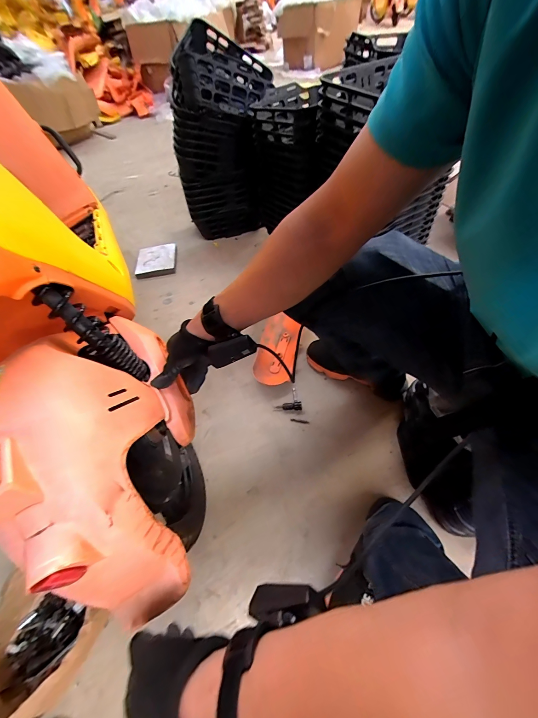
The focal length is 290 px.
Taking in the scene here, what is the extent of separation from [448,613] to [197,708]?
0.201 metres

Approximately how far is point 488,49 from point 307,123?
2.499 ft

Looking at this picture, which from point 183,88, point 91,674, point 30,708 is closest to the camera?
point 30,708

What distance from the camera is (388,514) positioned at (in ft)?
1.544

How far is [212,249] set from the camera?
125.5cm

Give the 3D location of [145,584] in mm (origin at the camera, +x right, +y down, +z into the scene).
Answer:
(-147, 267, 341)

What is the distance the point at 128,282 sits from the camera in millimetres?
700

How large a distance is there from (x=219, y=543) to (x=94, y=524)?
1.158 ft

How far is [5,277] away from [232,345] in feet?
0.928

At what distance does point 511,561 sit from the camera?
24.0 cm

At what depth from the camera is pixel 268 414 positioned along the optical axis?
74.3 centimetres

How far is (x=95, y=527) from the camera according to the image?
302 millimetres

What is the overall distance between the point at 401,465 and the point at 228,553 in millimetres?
412

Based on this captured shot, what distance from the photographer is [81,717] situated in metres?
0.452

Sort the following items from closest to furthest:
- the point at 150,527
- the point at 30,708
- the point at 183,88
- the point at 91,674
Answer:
the point at 150,527, the point at 30,708, the point at 91,674, the point at 183,88

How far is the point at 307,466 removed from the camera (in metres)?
0.664

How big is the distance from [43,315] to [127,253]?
0.936 m

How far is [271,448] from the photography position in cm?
69.2

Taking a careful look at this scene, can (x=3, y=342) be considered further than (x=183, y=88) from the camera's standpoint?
No

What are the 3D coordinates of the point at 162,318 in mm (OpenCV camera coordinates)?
(-380, -143, 1027)

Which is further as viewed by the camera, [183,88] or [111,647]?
[183,88]

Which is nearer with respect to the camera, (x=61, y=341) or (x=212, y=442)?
(x=61, y=341)

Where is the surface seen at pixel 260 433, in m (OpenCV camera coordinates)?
(-0.020, 0.184, 0.716)
